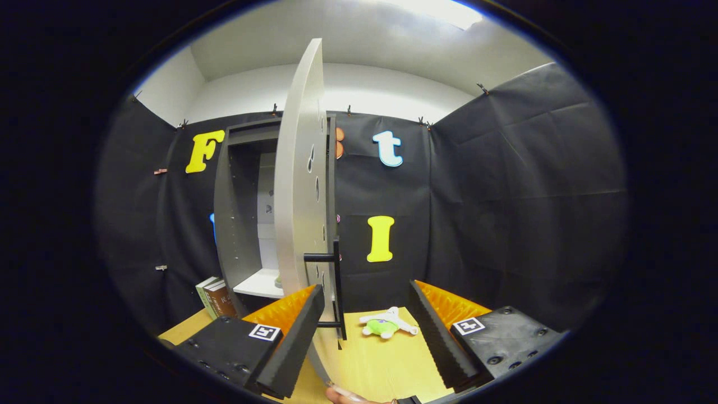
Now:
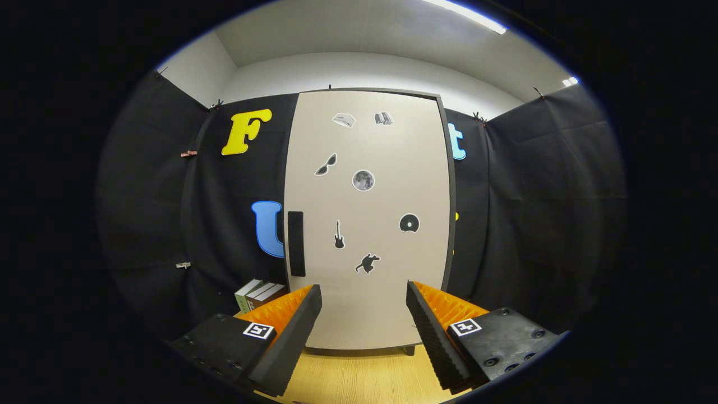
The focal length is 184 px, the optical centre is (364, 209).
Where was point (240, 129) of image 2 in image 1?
[200, 149]
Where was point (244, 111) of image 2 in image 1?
[204, 132]
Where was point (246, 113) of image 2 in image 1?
[205, 133]
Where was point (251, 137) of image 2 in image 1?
[208, 156]
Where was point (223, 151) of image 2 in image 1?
[187, 170]
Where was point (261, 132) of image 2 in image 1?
[216, 152]
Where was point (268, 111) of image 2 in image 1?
[222, 132]
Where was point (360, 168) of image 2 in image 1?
moved
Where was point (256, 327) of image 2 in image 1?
on the gripper
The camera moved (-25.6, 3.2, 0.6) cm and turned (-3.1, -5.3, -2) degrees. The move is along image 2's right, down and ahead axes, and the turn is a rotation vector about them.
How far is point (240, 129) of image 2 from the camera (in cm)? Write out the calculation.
In image 1: (200, 149)
Lens distortion: too large to triangulate
Estimated depth: about 85.6 cm
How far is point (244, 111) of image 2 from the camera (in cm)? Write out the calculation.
In image 1: (204, 132)
Lens distortion: too large to triangulate
Estimated depth: about 85.6 cm
